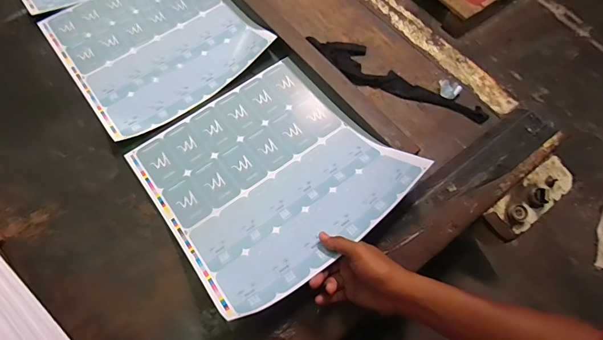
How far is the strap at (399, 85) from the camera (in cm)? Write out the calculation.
Endpoints: (324, 43), (480, 124)
Real size ≈ 33.7 cm
Size in the image = sqrt((480 - 324)^2 + (124 - 43)^2) = 176 px
Focal length ≈ 370 px
Distance from the camera = focal length * real size / size in the image = 370 * 33.7 / 176 = 70.8 cm
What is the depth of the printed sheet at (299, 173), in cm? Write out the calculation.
Endpoints: (210, 298), (433, 160)
Real size ≈ 42.5 cm
Size in the image = sqrt((433 - 210)^2 + (298 - 160)^2) = 262 px
Distance from the camera = focal length * real size / size in the image = 370 * 42.5 / 262 = 60.0 cm
